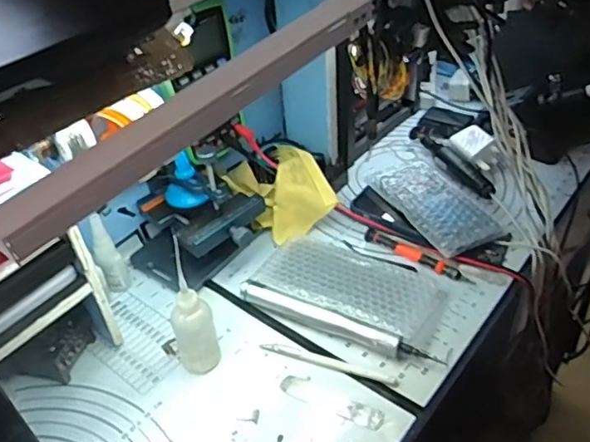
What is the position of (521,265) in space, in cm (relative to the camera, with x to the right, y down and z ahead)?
(24.7, 4.8, 62.5)

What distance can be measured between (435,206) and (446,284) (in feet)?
0.340

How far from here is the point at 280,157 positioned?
705 millimetres

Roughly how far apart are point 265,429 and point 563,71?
2.031 feet

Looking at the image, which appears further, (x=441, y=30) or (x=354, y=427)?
(x=441, y=30)

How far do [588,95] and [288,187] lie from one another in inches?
15.06

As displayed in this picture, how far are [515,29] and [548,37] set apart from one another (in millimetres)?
56

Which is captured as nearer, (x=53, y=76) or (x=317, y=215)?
(x=53, y=76)

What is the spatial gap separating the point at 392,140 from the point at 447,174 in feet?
0.382

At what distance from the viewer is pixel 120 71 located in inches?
16.33

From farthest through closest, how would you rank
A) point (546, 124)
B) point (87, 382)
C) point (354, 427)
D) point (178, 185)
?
1. point (546, 124)
2. point (178, 185)
3. point (87, 382)
4. point (354, 427)

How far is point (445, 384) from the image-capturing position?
0.513 metres

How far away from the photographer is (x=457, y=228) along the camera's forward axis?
63.0 centimetres

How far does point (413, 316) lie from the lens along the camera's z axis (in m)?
0.537

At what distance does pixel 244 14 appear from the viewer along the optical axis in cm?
66.4

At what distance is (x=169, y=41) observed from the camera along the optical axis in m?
0.456

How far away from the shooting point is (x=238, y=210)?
613mm

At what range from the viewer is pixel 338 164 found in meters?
0.730

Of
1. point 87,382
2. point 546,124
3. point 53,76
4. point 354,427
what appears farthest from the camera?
point 546,124

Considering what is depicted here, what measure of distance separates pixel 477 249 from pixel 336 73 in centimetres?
26.0

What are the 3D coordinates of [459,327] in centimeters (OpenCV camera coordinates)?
(16.1, 10.4, 56.0)

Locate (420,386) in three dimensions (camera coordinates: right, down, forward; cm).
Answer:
(11.3, 14.8, 51.3)

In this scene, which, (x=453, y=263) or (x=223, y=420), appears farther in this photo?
(x=453, y=263)
